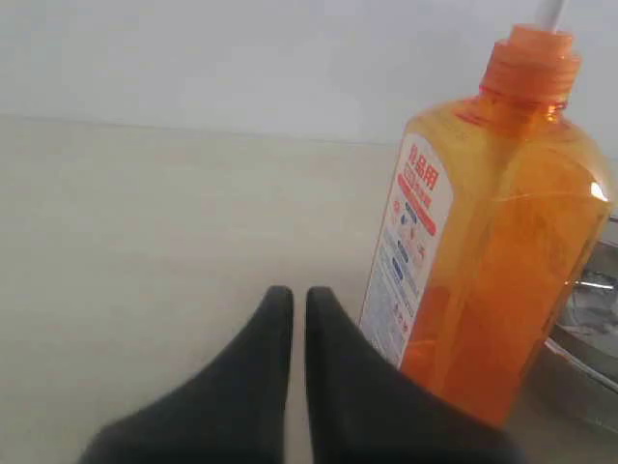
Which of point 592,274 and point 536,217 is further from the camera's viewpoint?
point 592,274

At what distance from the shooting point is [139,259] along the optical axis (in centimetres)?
42.5

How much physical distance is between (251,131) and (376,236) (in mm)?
283

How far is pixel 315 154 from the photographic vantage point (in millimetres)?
648

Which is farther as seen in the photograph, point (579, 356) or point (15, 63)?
point (15, 63)

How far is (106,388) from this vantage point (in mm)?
311

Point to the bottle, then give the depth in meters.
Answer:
(482, 270), 0.206 meters

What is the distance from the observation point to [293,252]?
0.45 m

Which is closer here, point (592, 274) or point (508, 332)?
point (508, 332)

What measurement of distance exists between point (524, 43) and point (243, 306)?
0.910ft

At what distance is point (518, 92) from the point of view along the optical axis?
0.647 feet

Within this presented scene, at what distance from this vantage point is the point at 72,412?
0.968ft

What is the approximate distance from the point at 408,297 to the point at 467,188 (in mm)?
76

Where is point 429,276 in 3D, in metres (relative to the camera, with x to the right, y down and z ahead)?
(0.056, 0.030, 0.218)

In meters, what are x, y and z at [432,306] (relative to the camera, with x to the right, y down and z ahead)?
(0.059, 0.046, 0.226)

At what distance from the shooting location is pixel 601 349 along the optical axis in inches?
13.58

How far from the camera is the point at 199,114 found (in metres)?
0.67

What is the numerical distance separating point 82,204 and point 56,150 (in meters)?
0.15
